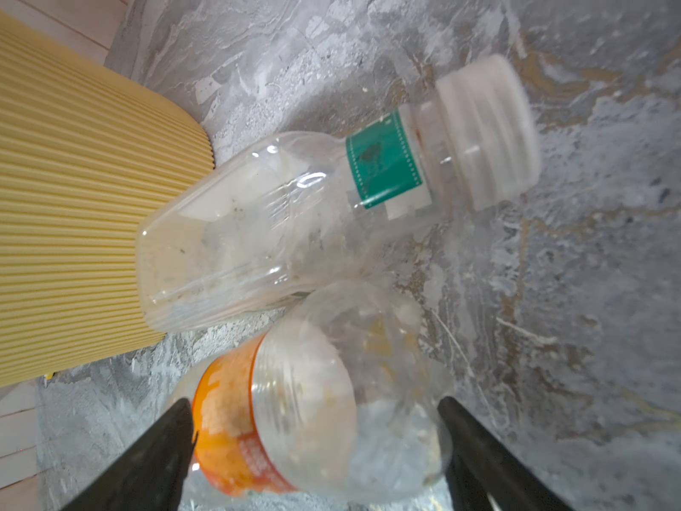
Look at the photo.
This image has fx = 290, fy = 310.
How far are pixel (x=476, y=106) and pixel (x=434, y=474) from each other? (Unit: centimetres) Round it.
Answer: I'd say 10 centimeters.
Tell me which of pixel (x=476, y=106) and pixel (x=530, y=39) is more distant from the lens.
Answer: Pixel (x=530, y=39) is further away.
Measure the straight-line distance from pixel (x=48, y=88) to pixel (x=551, y=456). (Unit: centimetres) Round it.
Answer: Around 26 centimeters, point to point.
distance pixel (x=530, y=39) and pixel (x=527, y=334)
(Unit: centimetres) Round it.
Answer: Best guess: 10 centimeters.
which of pixel (x=551, y=456) and pixel (x=16, y=444) does the camera see from farther away
Answer: Pixel (x=16, y=444) sits farther back.
Is the gap between the camera and pixel (x=48, y=88) smaller than 6 centimeters?
Answer: nope
Compute the depth of pixel (x=434, y=474) in camera coordinates. (Unit: centimetres) Round it.
Answer: Around 8 centimeters.
